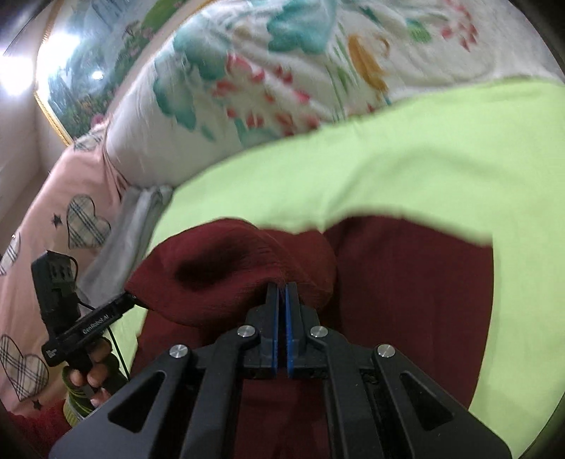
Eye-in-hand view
Out of the spot at [157, 171] and the spot at [239, 114], the one further from the camera is the spot at [157, 171].
Between the spot at [355, 232] and the quilt seen at [247, 71], the one that comes first in depth is the spot at [355, 232].
The actual distance between the quilt seen at [247, 71] and the spot at [401, 159] is close to 0.32 meters.
The estimated depth of the spot at [224, 141] from the camera is 0.47 meters.
The spot at [437, 291] is at a depth of 0.13 meters.
When the spot at [226, 173] and the spot at [401, 159] are compared by camera distance, the farther is the spot at [226, 173].
